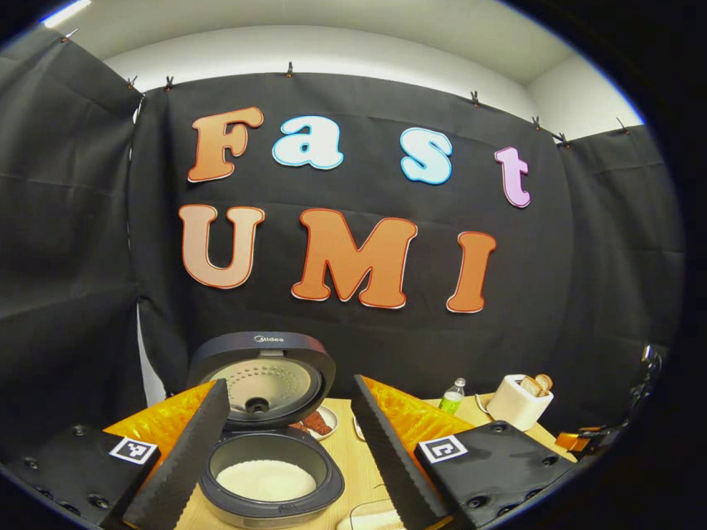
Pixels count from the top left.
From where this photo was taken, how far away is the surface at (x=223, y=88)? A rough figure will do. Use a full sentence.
In this image, the depth of the surface at (x=223, y=88) is roughly 744 mm.
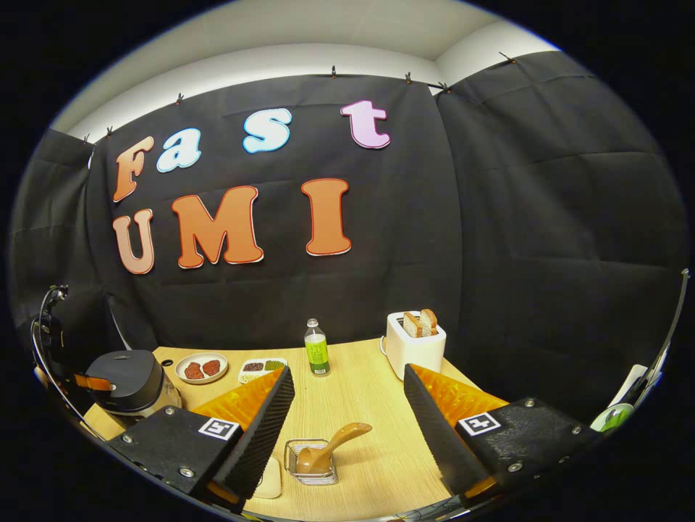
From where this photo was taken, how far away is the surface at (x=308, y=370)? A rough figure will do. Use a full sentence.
In this image, the depth of the surface at (x=308, y=370) is roughly 648 mm.
